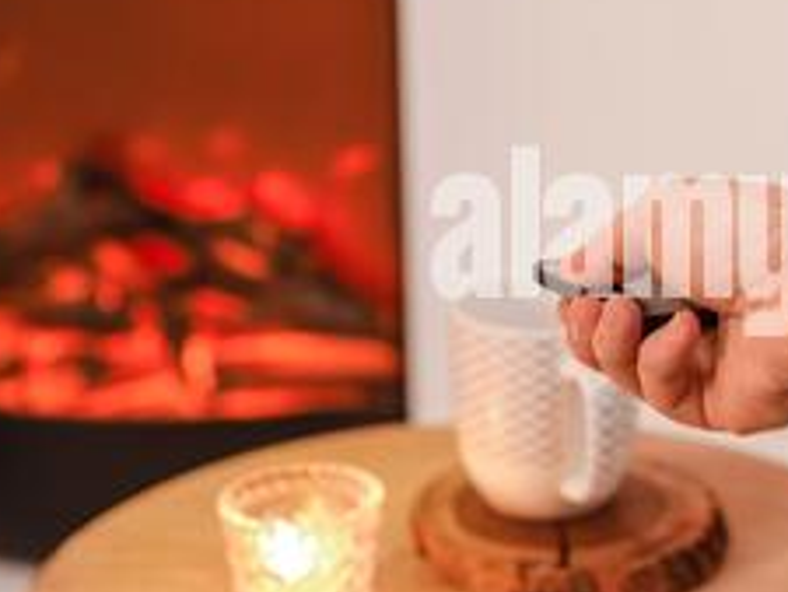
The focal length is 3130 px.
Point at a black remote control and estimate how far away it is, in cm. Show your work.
Position in the image: (649, 303)
Endpoints: (534, 274), (716, 324)
Span in the image = sqrt((716 - 534)^2 + (324 - 274)^2) = 189 px
Real span ≈ 9.0 cm
Distance from the camera = focal length * real span / span in the image = 3130 * 9.0 / 189 = 149.0 cm
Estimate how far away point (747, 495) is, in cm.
167.3
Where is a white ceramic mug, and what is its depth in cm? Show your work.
Position in the image: (534, 411)
Endpoints: (474, 299), (583, 513)
Span in the image = sqrt((583 - 474)^2 + (513 - 299)^2) = 240 px
Real span ≈ 12.1 cm
Distance from the camera = focal length * real span / span in the image = 3130 * 12.1 / 240 = 157.8 cm
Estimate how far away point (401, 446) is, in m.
1.753
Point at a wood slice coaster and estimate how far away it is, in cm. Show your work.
Position in the image: (576, 551)
Endpoints: (418, 548), (726, 541)
Span in the image = sqrt((726 - 418)^2 + (548 - 541)^2) = 308 px
Real span ≈ 15.4 cm
Distance from the camera = focal length * real span / span in the image = 3130 * 15.4 / 308 = 156.5 cm
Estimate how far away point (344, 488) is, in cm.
158.3
